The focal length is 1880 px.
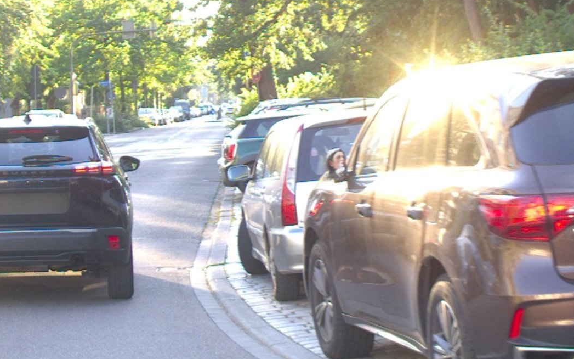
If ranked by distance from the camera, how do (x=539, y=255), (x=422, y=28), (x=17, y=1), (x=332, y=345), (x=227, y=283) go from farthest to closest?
(x=17, y=1), (x=422, y=28), (x=227, y=283), (x=332, y=345), (x=539, y=255)

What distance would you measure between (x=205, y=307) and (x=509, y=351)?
770 cm

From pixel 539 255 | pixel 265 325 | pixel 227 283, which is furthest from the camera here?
pixel 227 283

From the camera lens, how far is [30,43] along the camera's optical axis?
73.9 meters

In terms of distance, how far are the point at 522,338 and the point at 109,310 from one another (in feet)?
27.2

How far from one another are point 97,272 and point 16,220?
3.83 feet

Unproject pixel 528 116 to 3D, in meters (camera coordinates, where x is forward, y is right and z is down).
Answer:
(8.10, 1.03, -0.27)

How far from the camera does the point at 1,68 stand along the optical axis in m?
77.7

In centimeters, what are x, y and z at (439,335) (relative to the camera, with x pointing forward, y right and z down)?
(899, 73, 73)

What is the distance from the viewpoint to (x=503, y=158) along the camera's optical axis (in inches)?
321

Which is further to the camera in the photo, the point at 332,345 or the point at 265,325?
the point at 265,325

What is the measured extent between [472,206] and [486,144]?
42 cm

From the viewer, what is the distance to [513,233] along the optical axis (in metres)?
7.91

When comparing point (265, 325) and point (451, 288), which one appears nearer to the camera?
point (451, 288)

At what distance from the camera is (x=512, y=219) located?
8028 millimetres

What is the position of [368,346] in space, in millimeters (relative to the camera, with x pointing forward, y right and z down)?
(11144, 477, 976)

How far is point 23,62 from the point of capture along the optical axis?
76.7 metres

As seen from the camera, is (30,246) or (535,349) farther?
(30,246)

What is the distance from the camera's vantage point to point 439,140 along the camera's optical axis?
916 cm

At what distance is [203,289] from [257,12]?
61048 millimetres

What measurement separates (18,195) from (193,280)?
3.47 m

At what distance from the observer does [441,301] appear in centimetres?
901

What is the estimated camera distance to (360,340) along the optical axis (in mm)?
11053
